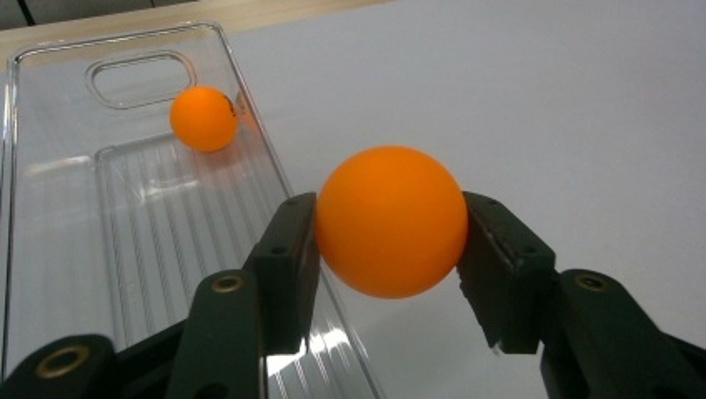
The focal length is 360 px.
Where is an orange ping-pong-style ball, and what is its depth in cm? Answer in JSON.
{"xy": [390, 228], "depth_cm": 7.3}
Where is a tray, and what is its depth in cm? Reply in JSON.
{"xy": [135, 213], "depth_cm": 21.6}
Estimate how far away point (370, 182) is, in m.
0.076
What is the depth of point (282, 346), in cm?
7.5
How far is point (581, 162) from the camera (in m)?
0.266
